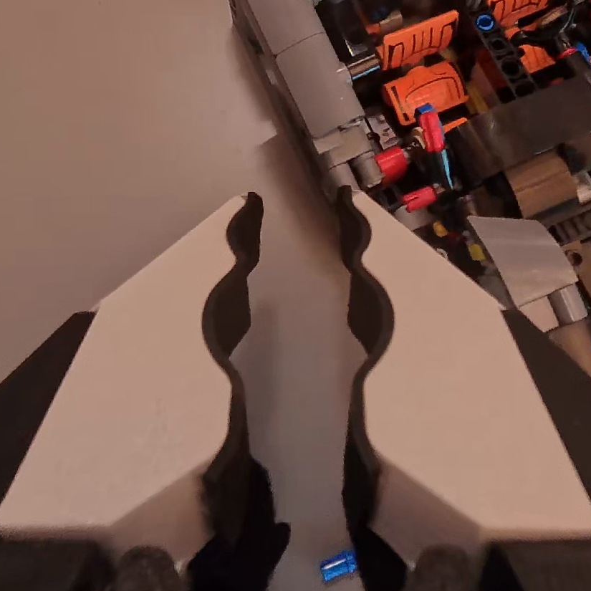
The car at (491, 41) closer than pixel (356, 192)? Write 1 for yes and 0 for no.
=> 0
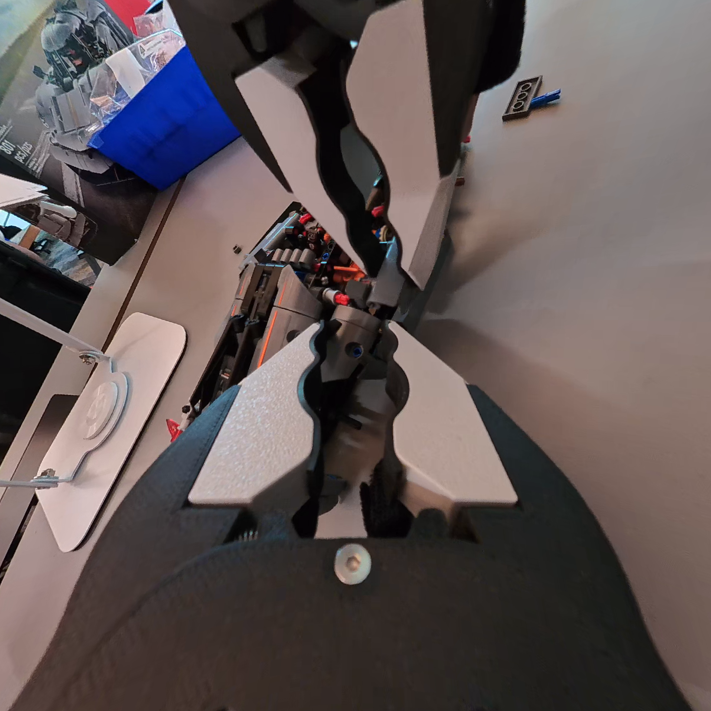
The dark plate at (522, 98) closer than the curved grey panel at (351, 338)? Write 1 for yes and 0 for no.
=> 0
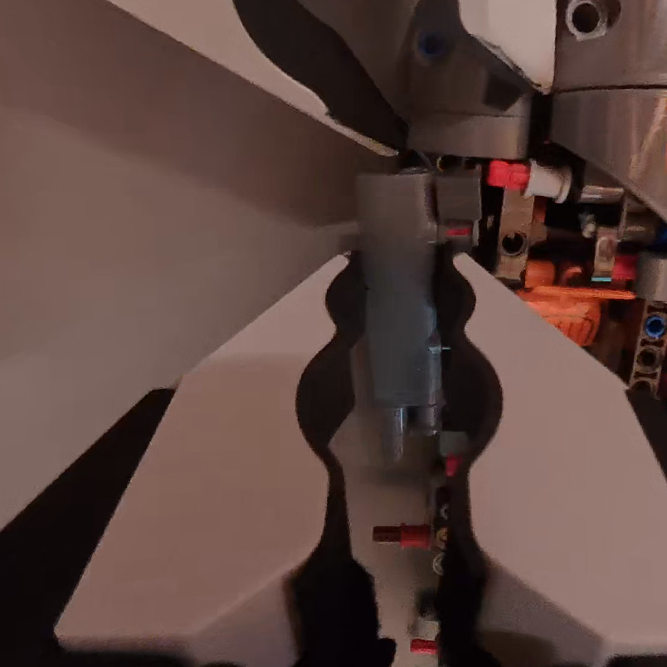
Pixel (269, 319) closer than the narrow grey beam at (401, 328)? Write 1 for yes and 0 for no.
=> 1
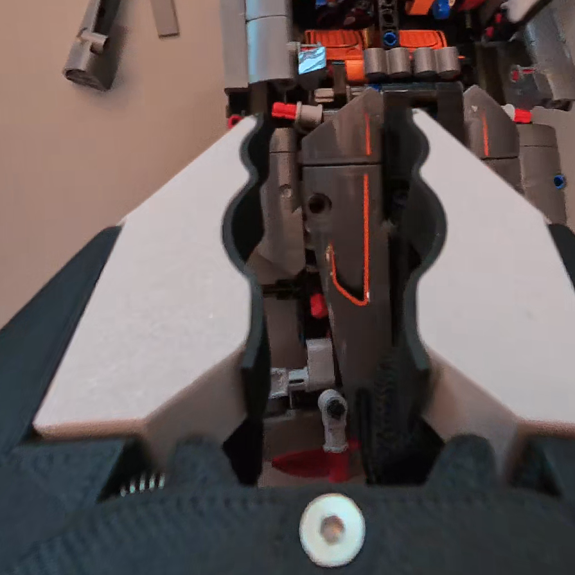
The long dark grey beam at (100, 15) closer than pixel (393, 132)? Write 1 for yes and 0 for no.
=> 0
